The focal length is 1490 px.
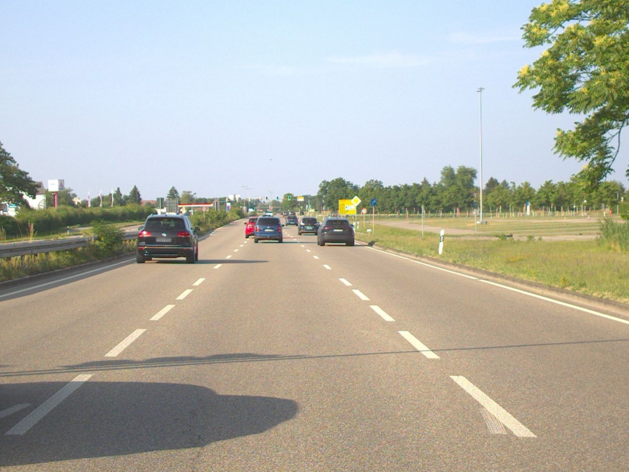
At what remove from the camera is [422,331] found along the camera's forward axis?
800 inches

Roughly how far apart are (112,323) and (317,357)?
5815mm

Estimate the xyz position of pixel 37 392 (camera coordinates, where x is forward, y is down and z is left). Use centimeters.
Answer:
(1295, 136, 242)

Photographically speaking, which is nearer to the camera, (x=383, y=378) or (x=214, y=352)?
(x=383, y=378)

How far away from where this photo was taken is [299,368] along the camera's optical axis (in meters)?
15.3

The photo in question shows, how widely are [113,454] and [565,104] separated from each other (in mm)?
29041

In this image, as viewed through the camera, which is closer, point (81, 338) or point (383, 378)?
point (383, 378)

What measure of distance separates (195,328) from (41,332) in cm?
222

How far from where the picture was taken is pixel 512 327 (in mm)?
21287

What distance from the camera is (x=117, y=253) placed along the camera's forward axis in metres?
51.5

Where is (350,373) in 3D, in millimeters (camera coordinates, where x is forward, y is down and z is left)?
(14846, 1360, -361)

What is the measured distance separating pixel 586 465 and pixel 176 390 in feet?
15.7

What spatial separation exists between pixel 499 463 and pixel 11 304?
57.1 feet

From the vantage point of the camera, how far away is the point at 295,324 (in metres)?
21.5

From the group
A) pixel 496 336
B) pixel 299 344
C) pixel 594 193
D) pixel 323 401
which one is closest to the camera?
pixel 323 401

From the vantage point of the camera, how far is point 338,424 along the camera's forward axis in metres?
11.1

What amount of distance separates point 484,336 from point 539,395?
6.51 meters

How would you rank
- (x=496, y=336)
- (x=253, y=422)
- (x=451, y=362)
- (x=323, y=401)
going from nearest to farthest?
(x=253, y=422)
(x=323, y=401)
(x=451, y=362)
(x=496, y=336)

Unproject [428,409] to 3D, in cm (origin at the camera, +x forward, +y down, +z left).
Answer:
(1198, 139, -92)

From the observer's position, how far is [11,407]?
39.1ft

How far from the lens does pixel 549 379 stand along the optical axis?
570 inches

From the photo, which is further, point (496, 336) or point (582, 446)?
point (496, 336)

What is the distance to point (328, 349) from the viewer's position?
57.1ft
